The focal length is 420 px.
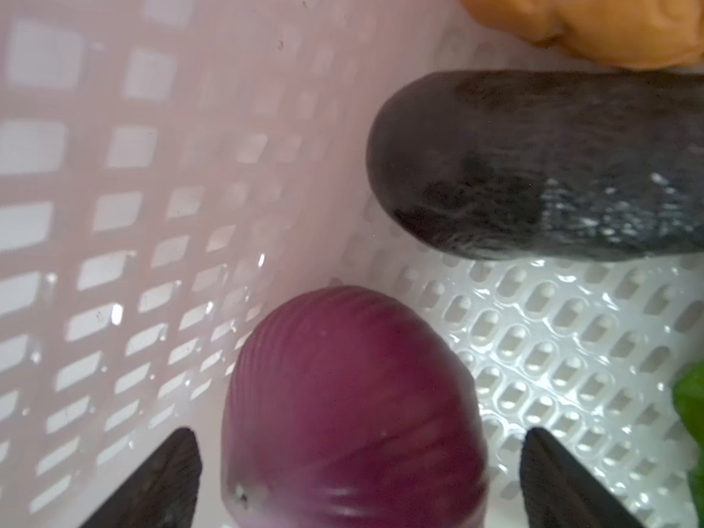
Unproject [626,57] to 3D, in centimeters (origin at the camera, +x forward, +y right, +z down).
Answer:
(7.4, 5.2, -3.7)

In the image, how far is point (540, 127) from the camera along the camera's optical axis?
75 mm

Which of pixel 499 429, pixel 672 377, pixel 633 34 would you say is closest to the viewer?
pixel 633 34

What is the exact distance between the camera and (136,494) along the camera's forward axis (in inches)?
3.18

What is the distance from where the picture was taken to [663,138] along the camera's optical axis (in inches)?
2.81

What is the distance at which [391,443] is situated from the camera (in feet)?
0.29

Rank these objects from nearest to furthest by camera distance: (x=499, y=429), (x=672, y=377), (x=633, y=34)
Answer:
1. (x=633, y=34)
2. (x=672, y=377)
3. (x=499, y=429)

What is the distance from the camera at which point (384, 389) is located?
0.296 feet

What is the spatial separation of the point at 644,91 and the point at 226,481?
0.12 meters

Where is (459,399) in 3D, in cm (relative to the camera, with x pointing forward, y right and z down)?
(9.8, 2.5, 2.8)

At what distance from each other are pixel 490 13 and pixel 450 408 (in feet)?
0.26

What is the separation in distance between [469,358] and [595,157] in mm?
86

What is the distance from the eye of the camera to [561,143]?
7.4 centimetres

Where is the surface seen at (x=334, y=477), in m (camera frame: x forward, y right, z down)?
(0.086, -0.003, 0.038)

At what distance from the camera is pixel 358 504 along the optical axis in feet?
0.28

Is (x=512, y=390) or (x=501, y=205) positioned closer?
(x=501, y=205)

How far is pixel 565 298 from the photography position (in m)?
0.13

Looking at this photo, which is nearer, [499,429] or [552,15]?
[552,15]

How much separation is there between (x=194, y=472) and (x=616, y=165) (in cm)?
10.8

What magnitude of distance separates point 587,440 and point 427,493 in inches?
3.36

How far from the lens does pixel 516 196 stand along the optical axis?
0.254 ft

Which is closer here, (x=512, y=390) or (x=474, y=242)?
(x=474, y=242)
